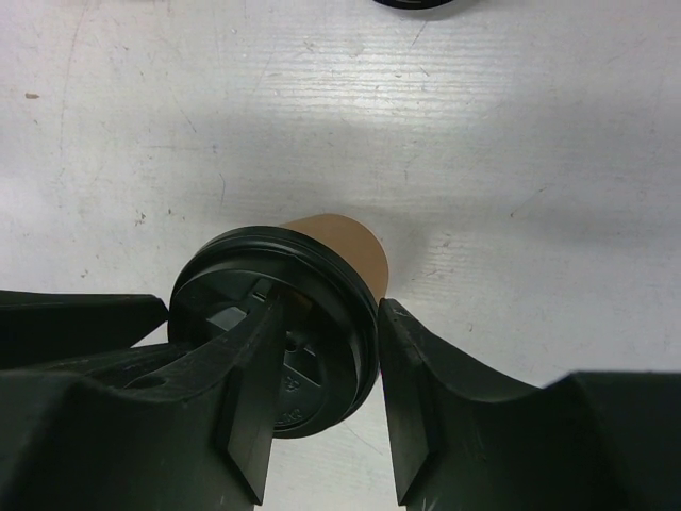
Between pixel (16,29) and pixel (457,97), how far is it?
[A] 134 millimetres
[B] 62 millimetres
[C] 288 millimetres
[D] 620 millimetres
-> [C]
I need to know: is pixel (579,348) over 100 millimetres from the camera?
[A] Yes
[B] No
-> [A]
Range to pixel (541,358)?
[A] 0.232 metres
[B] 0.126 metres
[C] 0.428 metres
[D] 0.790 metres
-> [A]
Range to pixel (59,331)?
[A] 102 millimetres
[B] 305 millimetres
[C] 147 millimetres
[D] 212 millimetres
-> [C]
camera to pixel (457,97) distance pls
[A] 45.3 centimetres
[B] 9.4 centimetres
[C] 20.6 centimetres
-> [C]
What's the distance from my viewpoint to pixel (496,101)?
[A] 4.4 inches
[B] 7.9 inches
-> [B]
